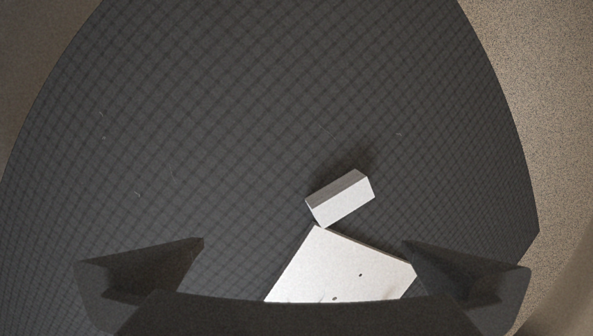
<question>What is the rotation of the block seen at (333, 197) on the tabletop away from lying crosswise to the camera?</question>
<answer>around 27°</answer>
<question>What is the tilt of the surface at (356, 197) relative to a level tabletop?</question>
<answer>around 0°</answer>
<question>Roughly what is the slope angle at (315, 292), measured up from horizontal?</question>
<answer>around 0°</answer>
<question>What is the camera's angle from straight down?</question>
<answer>around 22°</answer>
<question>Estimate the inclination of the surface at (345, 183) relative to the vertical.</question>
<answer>around 0°</answer>
